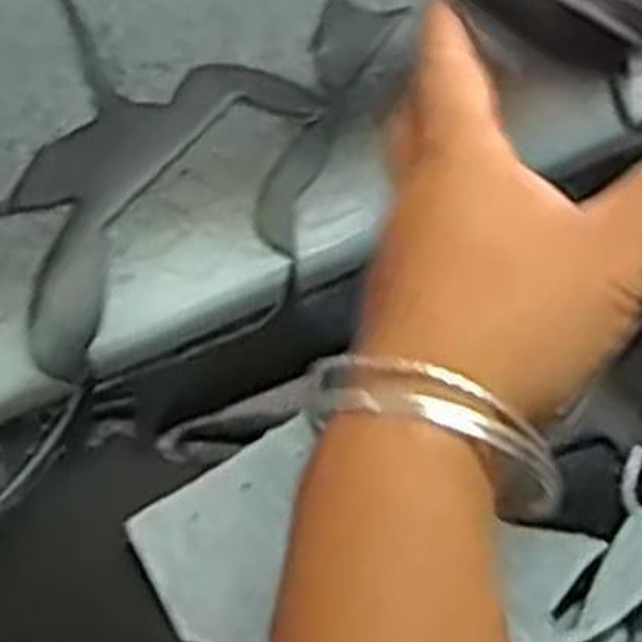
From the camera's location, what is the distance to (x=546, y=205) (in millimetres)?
327

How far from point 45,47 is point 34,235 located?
8.2 centimetres

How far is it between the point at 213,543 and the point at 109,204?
0.420 feet

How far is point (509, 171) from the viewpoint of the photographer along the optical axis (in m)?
0.33

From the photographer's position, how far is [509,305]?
0.31 meters

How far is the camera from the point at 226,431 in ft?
1.50

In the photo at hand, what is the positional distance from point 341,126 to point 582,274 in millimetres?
172

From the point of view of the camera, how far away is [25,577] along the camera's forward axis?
0.43 metres

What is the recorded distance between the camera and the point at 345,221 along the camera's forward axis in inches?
17.93

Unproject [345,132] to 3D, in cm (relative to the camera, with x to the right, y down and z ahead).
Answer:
(0.9, -7.2, 46.4)

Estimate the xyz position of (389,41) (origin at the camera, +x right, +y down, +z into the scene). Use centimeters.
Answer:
(2.7, -11.0, 47.4)

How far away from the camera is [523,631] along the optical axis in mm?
409

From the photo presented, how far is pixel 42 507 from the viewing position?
43.9cm

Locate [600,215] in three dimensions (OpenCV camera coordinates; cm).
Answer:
(7.1, -2.8, 32.1)

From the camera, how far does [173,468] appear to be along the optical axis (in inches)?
17.75
